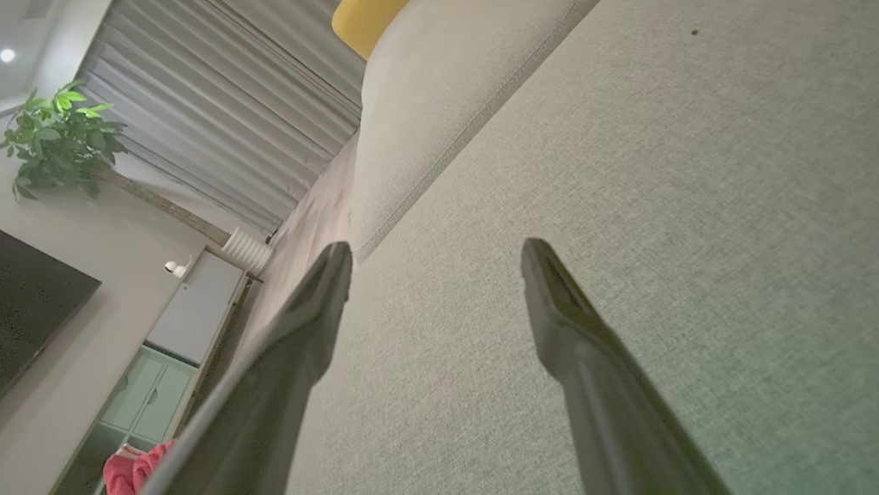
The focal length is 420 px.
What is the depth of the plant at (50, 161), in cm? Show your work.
Actual span ≈ 78.0 cm
Endpoints: (27, 199), (89, 103)
Apparent span = sqrt((89 - 27)^2 + (199 - 103)^2) = 114 px
Depth = focal length * actual span / apparent span = 420 * 78.0 / 114 = 287.4 cm
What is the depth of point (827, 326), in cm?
12.4
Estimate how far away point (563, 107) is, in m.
0.311
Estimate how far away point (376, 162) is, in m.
0.777
